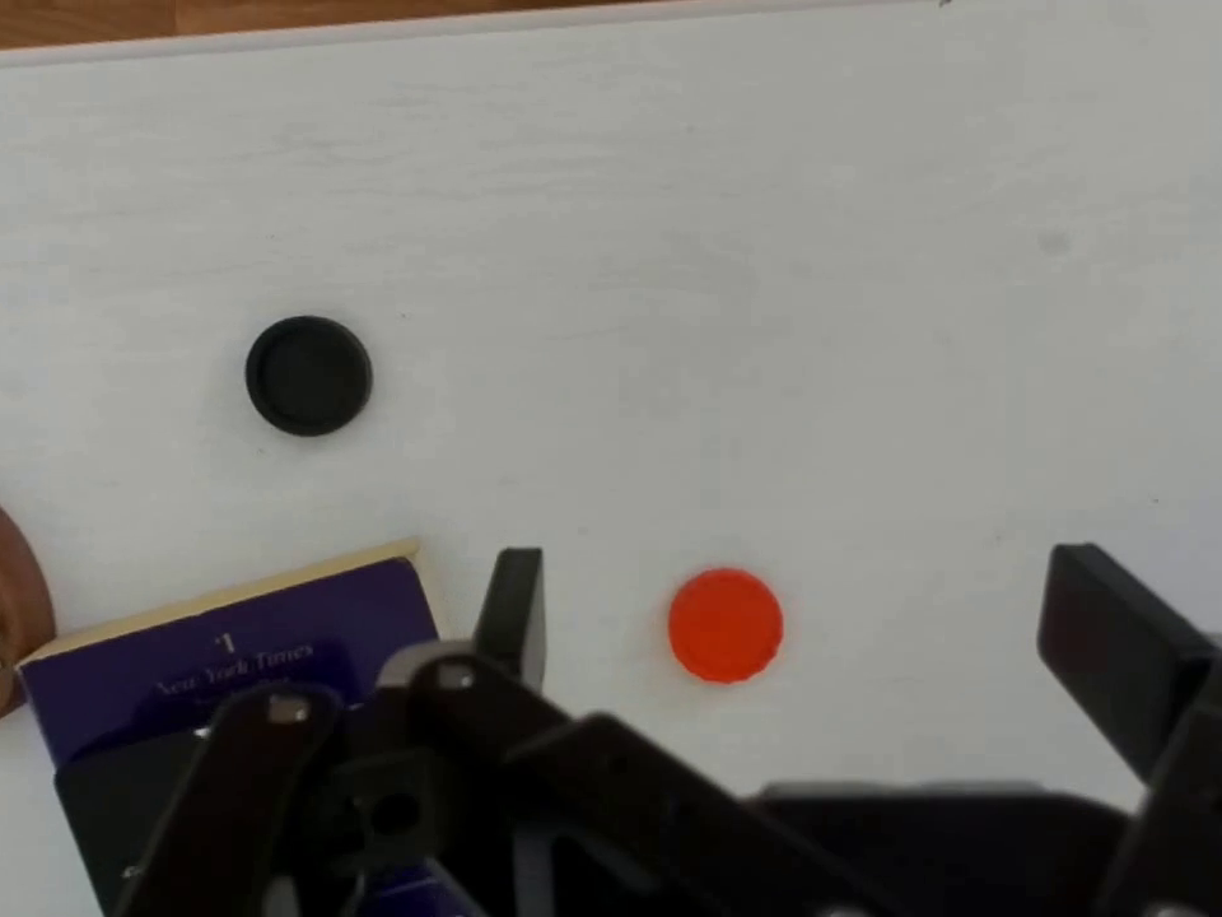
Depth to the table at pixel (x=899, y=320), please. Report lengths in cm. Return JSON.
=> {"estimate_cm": 25.3}
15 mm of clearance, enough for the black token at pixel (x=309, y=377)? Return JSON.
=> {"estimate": false}
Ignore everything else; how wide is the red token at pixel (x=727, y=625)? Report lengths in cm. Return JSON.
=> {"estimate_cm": 3.3}
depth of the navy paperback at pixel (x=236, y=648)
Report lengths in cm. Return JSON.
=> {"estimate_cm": 23.0}
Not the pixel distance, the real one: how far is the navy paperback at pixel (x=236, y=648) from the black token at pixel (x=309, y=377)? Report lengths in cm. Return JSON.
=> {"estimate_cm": 7.2}
